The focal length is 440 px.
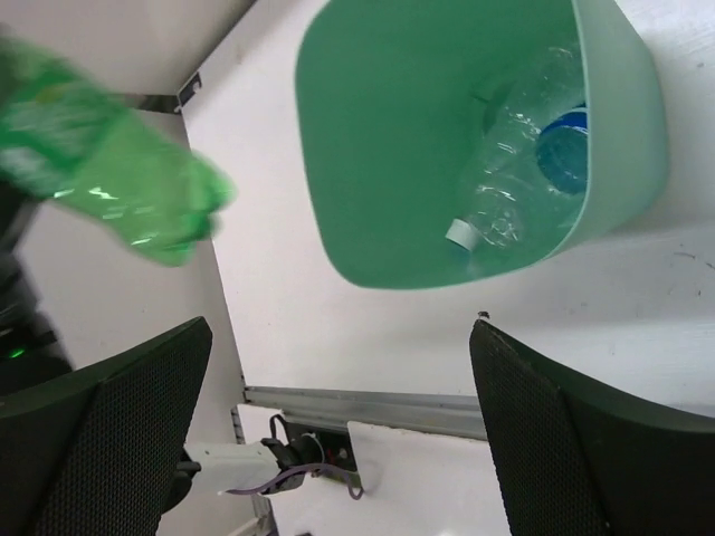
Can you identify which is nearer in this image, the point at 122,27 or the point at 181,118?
the point at 122,27

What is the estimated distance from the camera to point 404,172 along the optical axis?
40.8 centimetres

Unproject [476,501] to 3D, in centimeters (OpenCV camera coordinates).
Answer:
(16.4, 31.3, 59.8)

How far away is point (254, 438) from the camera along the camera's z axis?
39.87 inches

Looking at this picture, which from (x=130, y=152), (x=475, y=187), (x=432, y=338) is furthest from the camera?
(x=432, y=338)

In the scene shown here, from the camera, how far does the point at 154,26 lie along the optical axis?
765 mm

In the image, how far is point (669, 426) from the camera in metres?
0.061

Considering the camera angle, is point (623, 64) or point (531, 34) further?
point (531, 34)

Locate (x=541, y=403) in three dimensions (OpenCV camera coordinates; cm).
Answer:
(3.9, 2.7, 9.2)

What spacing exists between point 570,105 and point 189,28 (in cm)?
70.3

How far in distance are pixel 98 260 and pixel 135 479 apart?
37.21 inches

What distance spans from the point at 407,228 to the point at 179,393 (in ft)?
0.960

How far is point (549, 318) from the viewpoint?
49.3 centimetres

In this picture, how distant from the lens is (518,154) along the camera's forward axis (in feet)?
1.484

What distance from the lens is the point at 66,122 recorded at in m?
0.185

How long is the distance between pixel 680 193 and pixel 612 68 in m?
0.229

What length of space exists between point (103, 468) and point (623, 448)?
0.306ft

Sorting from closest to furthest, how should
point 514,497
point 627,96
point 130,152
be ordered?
point 514,497
point 130,152
point 627,96

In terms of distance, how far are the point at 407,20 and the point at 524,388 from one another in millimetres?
333

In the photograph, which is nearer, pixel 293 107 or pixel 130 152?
pixel 130 152

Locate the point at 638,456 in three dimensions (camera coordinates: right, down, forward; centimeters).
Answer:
(3.9, 2.5, 6.0)

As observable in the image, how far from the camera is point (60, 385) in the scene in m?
0.087

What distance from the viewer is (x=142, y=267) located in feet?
3.167
